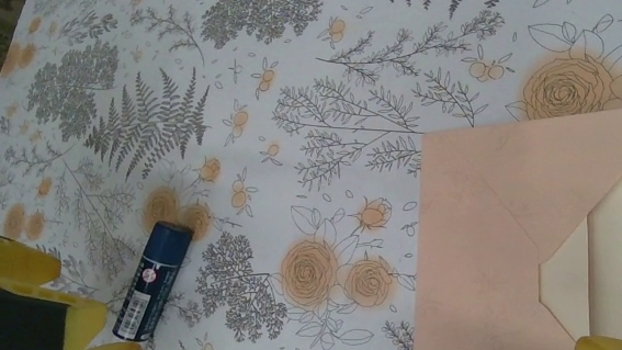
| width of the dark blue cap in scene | 1.0 inches |
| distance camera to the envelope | 8.0 inches |
